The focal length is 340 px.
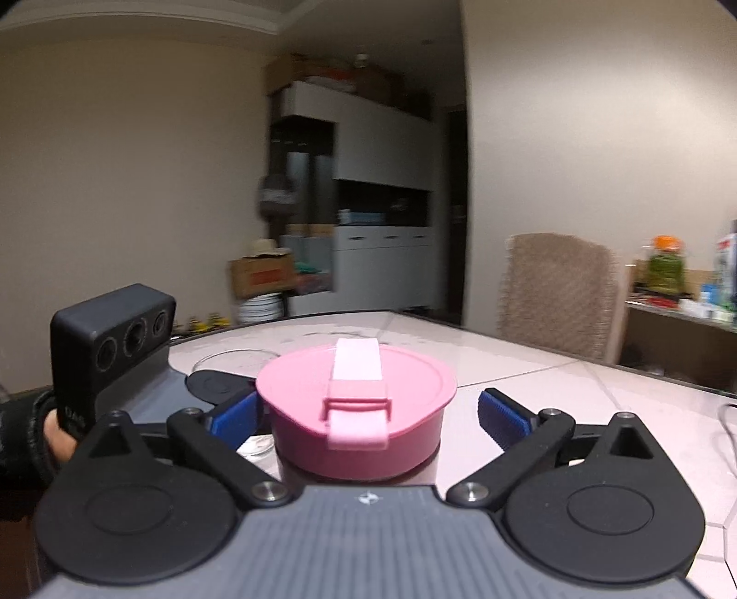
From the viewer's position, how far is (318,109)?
6.929 feet

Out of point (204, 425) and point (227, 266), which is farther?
point (227, 266)

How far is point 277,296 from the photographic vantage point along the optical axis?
2273mm

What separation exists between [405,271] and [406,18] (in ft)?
6.796

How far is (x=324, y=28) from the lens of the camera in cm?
172.8

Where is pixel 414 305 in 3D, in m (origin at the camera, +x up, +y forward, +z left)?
(0.050, 3.136, -0.391)

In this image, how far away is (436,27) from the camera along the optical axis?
1.677 metres

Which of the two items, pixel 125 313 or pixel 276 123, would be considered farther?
pixel 276 123

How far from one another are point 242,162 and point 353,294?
51.45 inches

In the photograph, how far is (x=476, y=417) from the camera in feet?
1.225

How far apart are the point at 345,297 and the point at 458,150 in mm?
1775

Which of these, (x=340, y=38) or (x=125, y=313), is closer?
(x=125, y=313)

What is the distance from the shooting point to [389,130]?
258.2 cm

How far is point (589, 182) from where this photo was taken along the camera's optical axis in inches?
40.67

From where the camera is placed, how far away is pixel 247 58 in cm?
193.5

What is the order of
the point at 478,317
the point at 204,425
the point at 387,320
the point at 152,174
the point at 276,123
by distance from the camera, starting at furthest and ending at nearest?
the point at 276,123
the point at 152,174
the point at 478,317
the point at 387,320
the point at 204,425

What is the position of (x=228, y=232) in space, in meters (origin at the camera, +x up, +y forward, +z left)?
(0.549, 2.220, 1.009)

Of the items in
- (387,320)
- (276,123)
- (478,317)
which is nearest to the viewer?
(387,320)

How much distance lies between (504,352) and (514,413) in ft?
1.634

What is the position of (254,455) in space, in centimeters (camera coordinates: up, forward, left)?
(-13.5, 28.9, 11.0)

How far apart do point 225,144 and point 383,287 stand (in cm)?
167.7

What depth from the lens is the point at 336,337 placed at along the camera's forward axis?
63.2 centimetres

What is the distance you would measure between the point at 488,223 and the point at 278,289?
56.16 inches
